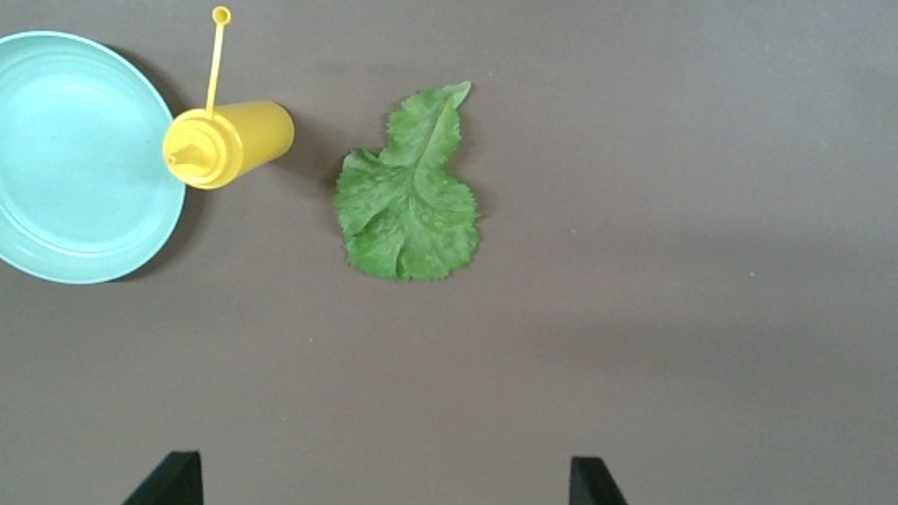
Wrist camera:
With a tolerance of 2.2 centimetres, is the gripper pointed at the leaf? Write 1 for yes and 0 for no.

0

